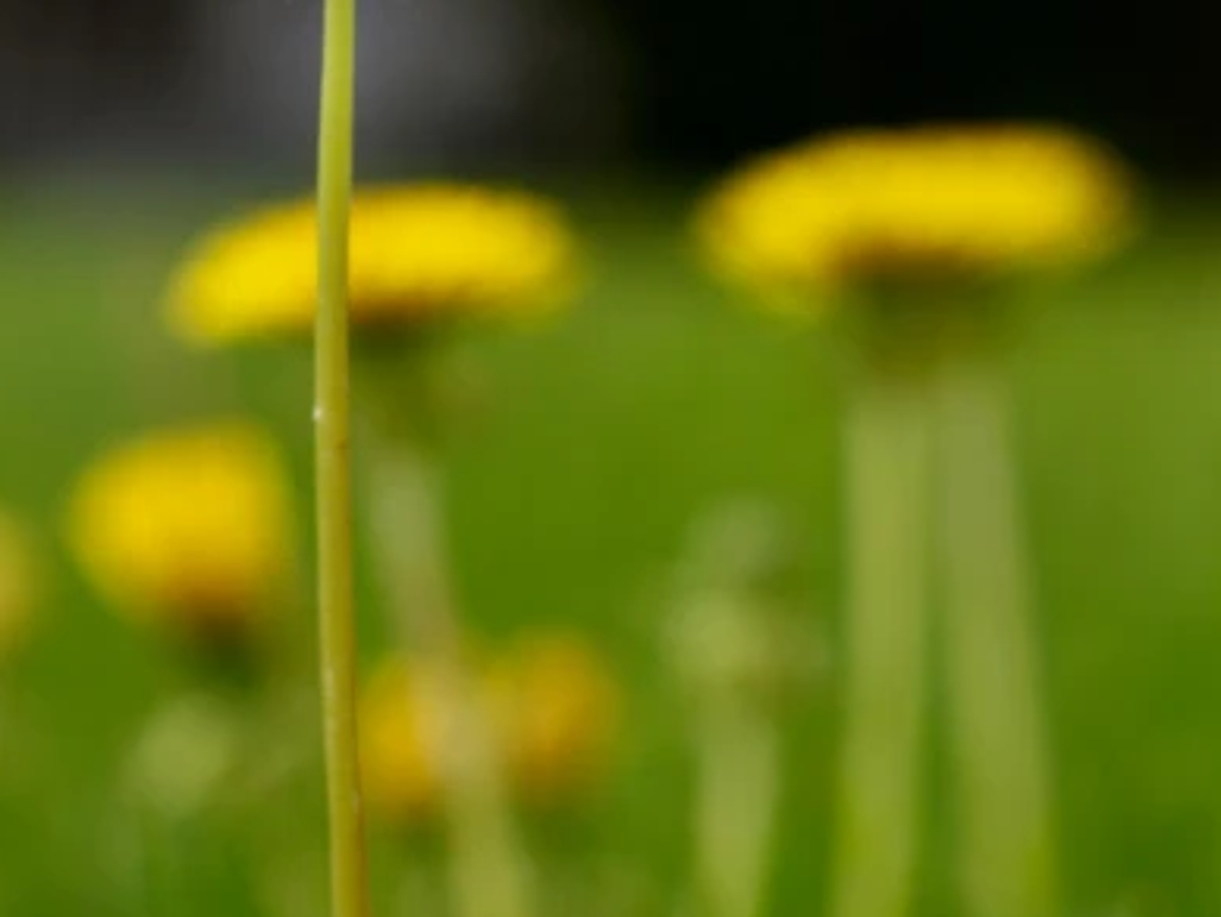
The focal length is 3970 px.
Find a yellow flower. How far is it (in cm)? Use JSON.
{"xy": [914, 211], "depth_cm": 38.7}
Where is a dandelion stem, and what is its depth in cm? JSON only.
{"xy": [877, 723], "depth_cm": 46.9}
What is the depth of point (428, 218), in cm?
35.4
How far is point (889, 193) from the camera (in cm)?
39.0
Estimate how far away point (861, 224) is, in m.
0.39
